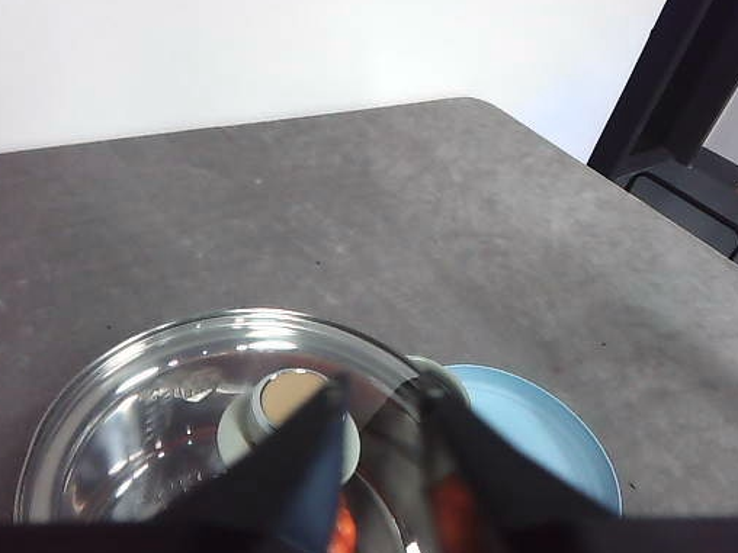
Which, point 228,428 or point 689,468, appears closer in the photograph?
point 228,428

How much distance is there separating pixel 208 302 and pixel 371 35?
545 millimetres

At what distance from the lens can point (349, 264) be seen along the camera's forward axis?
0.731 meters

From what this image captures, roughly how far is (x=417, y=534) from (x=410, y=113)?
2.629ft

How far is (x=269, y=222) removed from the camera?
0.753m

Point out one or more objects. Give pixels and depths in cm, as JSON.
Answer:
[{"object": "lid", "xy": [170, 412], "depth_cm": 41.1}]

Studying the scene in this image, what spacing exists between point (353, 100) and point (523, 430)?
0.635 meters

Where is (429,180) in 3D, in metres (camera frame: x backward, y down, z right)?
(-0.929, -0.136, 0.086)

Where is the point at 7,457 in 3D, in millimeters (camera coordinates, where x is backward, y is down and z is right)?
(-464, 124, -247)

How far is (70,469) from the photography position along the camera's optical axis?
0.343 m

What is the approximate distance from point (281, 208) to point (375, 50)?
1.189 feet

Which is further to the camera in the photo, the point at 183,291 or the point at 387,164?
the point at 387,164

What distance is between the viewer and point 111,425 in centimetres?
37.4

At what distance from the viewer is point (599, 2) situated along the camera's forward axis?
1318mm

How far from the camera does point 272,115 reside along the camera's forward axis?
946 mm

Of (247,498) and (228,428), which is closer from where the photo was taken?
(247,498)

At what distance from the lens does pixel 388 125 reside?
3.415 ft

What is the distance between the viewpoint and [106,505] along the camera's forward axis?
0.364 metres
